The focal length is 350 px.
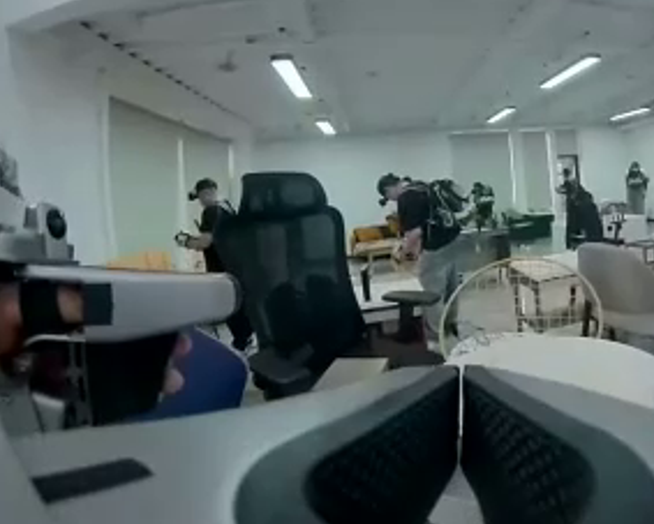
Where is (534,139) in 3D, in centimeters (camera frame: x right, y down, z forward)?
(313.1, -189.0, 450.8)

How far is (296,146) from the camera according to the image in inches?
224.47

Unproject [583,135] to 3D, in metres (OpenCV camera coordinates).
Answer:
(3.954, -1.986, 4.238)

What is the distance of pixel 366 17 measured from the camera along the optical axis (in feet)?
8.754

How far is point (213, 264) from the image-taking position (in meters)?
3.179

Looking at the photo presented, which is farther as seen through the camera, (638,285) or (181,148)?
(181,148)

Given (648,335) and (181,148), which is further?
(181,148)

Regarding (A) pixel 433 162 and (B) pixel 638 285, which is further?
(A) pixel 433 162

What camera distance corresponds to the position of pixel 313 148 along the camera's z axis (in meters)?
5.667

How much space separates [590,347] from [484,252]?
367.3 cm

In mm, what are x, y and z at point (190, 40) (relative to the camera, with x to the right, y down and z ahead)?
(-1446, -1997, 3097)

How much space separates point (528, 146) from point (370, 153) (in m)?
2.564

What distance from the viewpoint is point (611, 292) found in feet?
3.193

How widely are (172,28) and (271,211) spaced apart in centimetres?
264.3

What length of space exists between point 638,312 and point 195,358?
1.390m

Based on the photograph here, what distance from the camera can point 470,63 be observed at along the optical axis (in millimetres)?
3624

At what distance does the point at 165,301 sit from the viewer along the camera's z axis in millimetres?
176

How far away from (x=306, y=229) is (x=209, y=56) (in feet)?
10.253

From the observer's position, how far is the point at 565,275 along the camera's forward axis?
1.726 m

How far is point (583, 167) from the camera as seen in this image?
4368 mm

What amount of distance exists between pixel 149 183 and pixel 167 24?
203.8 cm
